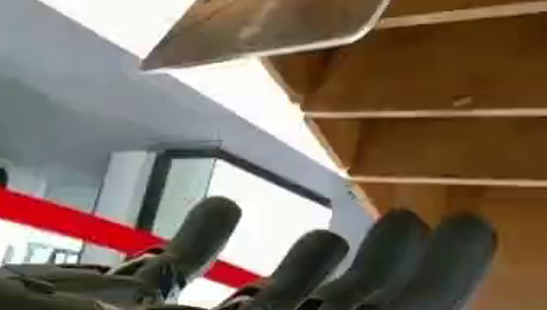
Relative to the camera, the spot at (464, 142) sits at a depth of 18.2 centimeters.
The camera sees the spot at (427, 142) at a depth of 19.0 centimeters.
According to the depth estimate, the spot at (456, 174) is 17.9 centimeters from the camera.
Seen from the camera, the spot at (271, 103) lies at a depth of 50.2 centimeters.
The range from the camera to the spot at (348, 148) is 20.1 centimeters.
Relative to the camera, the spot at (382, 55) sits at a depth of 18.4 centimeters.
